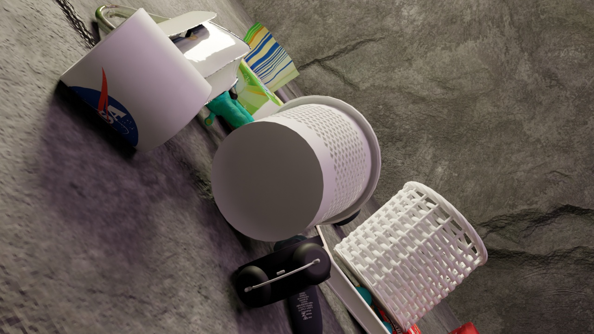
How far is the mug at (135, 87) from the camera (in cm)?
39.4
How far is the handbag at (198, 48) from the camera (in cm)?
50.3
